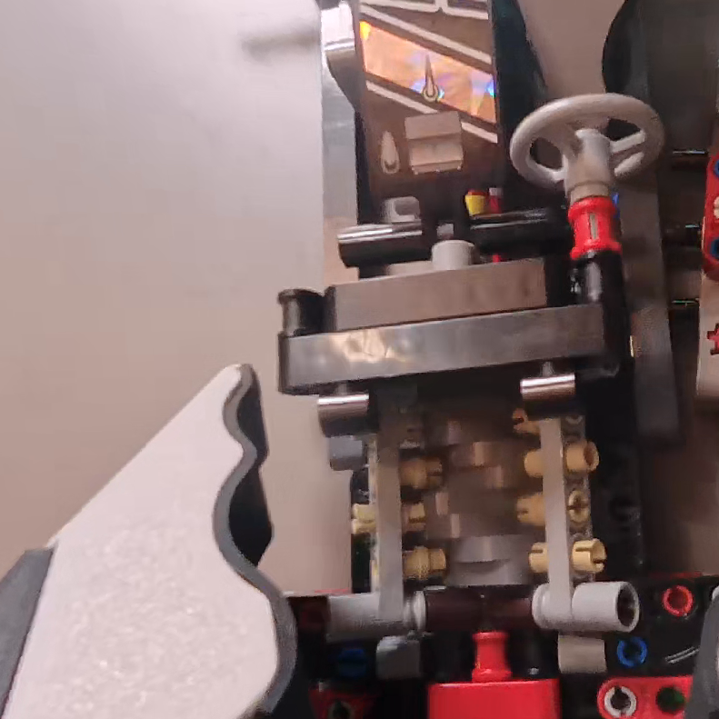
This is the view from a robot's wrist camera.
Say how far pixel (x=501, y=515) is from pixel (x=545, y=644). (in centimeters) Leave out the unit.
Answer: 2.3
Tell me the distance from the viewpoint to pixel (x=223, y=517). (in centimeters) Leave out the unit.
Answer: 9.6
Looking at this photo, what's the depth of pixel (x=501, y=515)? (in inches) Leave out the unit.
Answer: 4.7
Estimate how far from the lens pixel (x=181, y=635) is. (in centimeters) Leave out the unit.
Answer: 7.9
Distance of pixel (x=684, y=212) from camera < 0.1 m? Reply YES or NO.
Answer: NO
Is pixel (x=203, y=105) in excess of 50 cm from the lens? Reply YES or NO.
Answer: NO
